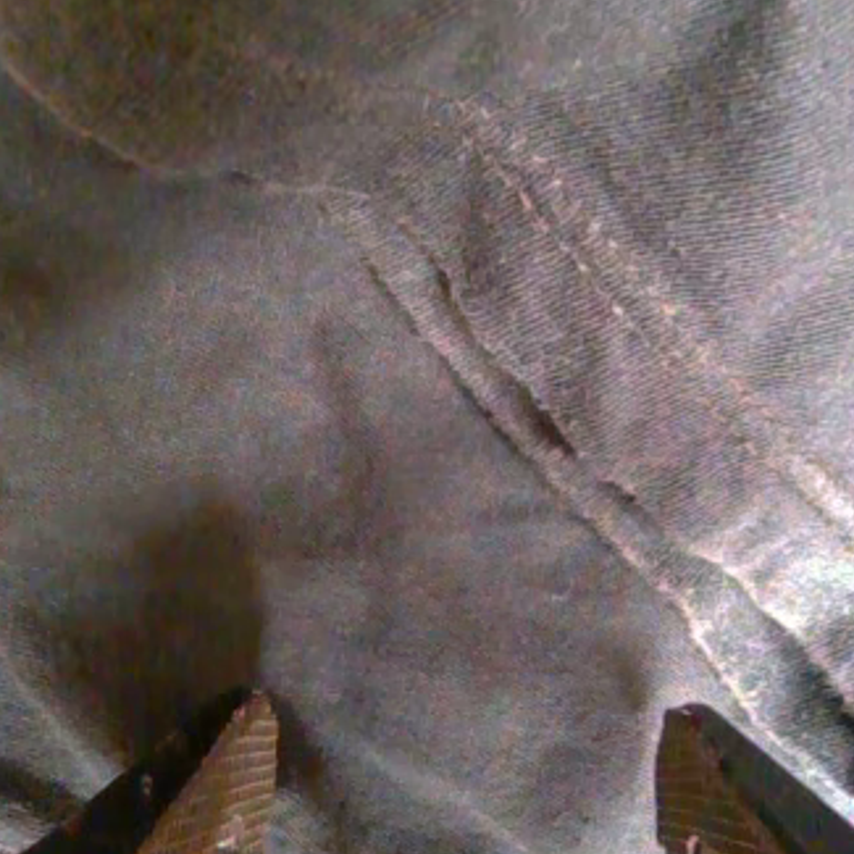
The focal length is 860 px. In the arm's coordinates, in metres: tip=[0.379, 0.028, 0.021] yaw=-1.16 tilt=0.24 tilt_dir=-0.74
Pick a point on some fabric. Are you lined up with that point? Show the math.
Fabric: pixel (503, 353)
Spot straight below the gripper: (429, 625)
Error right in the image ≈ 0.010 m
Error up in the image ≈ 0.037 m
Image right, in the arm's axes = (cos(yaw), sin(yaw)) = (cos(-1.16), sin(-1.16)) = (0.399, -0.917)
Image up, in the arm's axes = (-sin(yaw), cos(yaw)) = (0.917, 0.399)
Move = error right · image right + error up · image up = 0.010 · (0.399, -0.917) + 0.037 · (0.917, 0.399) = (0.038, 0.006) m
Target = tip + move = (0.379, 0.028) + (0.038, 0.006) = (0.417, 0.034) m
Length of the move = √(0.038² + 0.006²) = 0.038 m
Lined up (within 0.02 m)? 0.038 ≥ 0.02, so no
